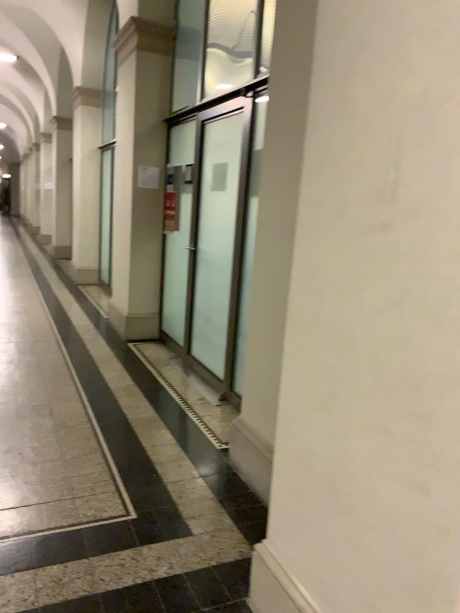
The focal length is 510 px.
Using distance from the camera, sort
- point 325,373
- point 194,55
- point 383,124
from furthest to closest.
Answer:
point 194,55, point 325,373, point 383,124

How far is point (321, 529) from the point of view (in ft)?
4.83

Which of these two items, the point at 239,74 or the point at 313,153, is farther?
the point at 239,74

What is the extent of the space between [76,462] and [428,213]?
2243mm

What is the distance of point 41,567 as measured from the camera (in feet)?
6.23

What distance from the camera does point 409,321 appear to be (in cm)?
113

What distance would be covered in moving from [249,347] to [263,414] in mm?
683

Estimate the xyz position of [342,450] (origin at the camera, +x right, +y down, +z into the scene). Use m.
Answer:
(0.31, 0.41, 1.38)

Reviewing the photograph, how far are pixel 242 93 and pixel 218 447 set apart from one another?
2.22 metres

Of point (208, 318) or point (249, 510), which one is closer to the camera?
point (249, 510)

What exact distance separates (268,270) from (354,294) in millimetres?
1238

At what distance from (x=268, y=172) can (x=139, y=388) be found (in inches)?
78.9

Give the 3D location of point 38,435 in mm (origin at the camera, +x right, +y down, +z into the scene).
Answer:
(-1098, 784, 2926)

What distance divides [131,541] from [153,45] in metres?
4.45

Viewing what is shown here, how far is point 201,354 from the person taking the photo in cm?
441

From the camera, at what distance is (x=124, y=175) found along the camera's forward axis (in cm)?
498

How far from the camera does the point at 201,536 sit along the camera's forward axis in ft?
7.00

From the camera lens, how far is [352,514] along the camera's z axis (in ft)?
4.39

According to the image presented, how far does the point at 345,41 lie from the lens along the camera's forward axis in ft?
4.47

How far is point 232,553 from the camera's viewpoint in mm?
2041

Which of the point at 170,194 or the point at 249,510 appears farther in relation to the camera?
the point at 170,194

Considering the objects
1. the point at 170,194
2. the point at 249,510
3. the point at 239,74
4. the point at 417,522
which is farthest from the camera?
the point at 170,194

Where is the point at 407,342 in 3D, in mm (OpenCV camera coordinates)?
(400, 96, 1140)
